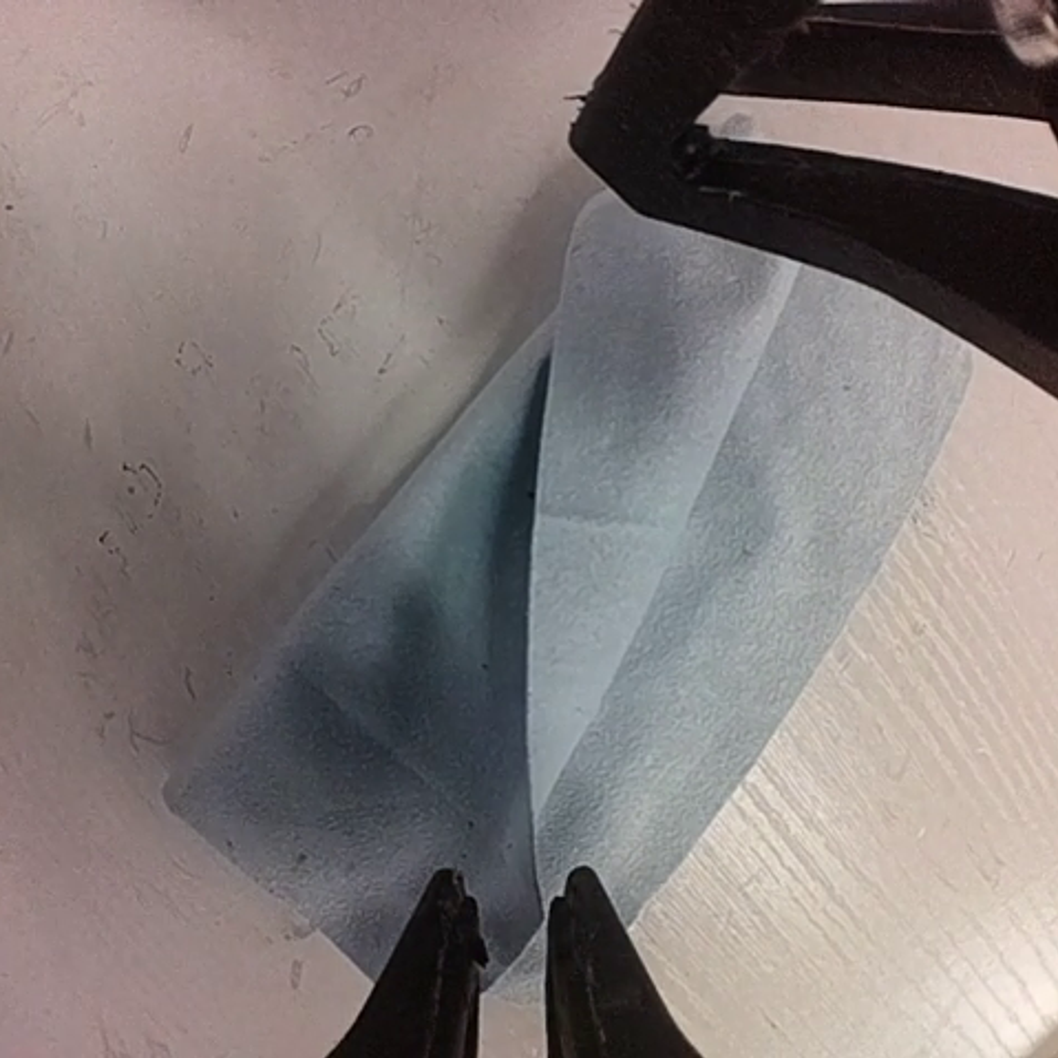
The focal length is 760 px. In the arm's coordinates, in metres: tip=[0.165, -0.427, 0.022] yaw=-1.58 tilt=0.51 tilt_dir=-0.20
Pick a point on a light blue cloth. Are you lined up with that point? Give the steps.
Light blue cloth: pixel (557, 650)
Spot straight below the gripper: (506, 872)
Offset right in the image ≈ 0.008 m
Offset up in the image ≈ 0.034 m
Image right, in the arm's axes = (cos(yaw), sin(yaw)) = (cos(-1.58), sin(-1.58)) = (-0.009, -1.000)
Image up, in the arm's axes = (-sin(yaw), cos(yaw)) = (1.000, -0.009)
Move = offset right * image right + offset up * image up = 0.008 * (-0.009, -1.000) + 0.034 * (1.000, -0.009) = (0.034, -0.008) m
New position = tip + move = (0.165, -0.427) + (0.034, -0.008) = (0.199, -0.435) m
Distance to move = sqrt(0.034^2 + (-0.008)^2) = 0.035 m
Lined up (within 0.02 m)? 0.035 >= 0.02, so no
